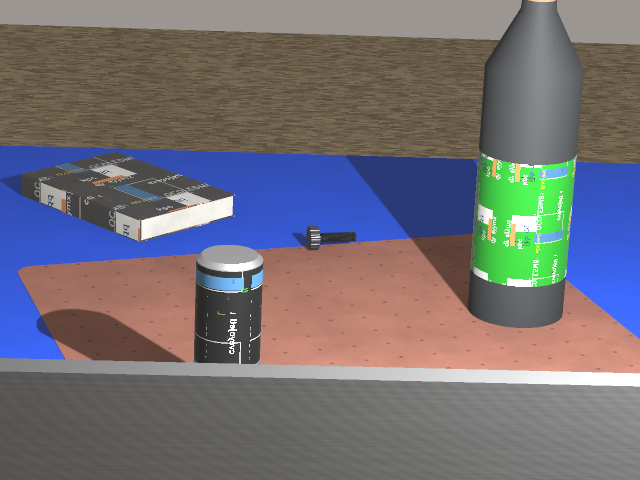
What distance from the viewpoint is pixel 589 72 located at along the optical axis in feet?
20.20

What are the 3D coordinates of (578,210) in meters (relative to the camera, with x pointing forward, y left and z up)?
(2.205, -0.276, 0.032)

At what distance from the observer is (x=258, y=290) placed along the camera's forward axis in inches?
64.17

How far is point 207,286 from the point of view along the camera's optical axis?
5.312ft

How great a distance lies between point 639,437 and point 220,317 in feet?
1.54

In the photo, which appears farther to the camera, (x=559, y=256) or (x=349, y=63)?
(x=349, y=63)

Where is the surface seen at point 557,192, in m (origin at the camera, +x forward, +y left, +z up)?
(1.840, -0.212, 0.042)

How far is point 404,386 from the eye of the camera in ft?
4.03

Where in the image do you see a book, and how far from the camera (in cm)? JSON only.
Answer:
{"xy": [127, 196], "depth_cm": 210.9}

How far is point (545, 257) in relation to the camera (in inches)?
73.08

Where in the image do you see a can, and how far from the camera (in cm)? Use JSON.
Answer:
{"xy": [228, 305], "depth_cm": 161.8}

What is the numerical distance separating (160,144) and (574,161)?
3.49 meters

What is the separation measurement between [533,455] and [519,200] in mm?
614

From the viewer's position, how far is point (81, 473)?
1238 millimetres

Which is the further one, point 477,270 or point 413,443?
point 477,270

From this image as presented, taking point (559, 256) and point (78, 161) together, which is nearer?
point (559, 256)

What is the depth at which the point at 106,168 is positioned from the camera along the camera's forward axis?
2195mm

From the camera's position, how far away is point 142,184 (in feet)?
7.05

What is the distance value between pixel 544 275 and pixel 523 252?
3.1cm
